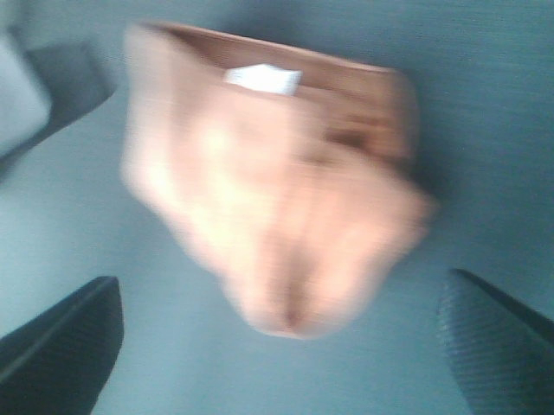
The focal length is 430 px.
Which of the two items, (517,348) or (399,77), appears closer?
(517,348)

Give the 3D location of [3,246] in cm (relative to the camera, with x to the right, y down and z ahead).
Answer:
(-27.7, 5.5, 44.3)

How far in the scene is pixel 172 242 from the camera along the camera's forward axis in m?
0.353

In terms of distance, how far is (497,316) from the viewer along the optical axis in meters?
0.093

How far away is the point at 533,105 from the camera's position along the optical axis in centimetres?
19.8

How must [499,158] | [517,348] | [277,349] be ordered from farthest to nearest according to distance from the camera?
[277,349]
[499,158]
[517,348]

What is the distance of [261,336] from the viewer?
301mm

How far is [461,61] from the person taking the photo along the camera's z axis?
21.4cm

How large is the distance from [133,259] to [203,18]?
21.0 cm

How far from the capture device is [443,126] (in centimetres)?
22.1

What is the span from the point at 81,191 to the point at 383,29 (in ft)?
0.937

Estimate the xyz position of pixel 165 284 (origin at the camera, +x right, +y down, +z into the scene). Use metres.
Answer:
(-0.093, 0.077, 0.362)

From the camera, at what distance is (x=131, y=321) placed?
1.285ft

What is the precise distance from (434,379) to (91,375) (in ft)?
0.618

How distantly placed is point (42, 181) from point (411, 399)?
14.08 inches

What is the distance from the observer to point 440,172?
223 millimetres

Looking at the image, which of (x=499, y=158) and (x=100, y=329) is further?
(x=499, y=158)

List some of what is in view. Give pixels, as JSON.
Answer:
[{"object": "towel", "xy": [278, 189]}]
